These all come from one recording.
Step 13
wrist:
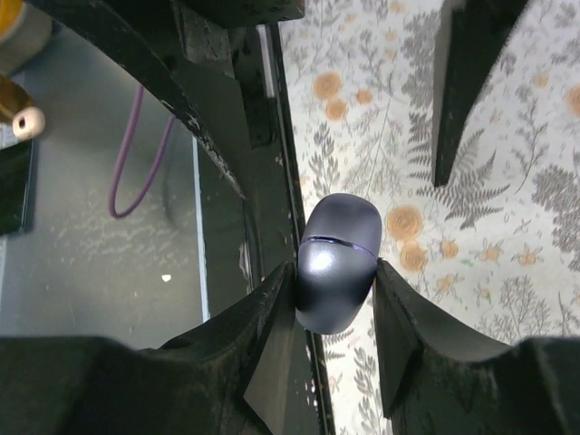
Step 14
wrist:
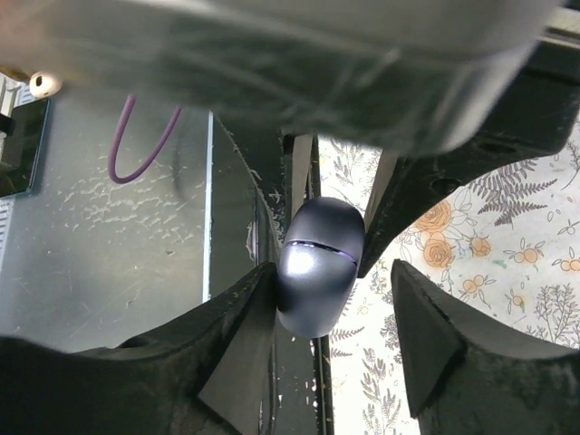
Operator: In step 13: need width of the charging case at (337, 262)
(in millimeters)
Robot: It's about 26 mm across.
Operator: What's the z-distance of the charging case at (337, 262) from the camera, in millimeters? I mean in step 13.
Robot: It's about 125 mm away.
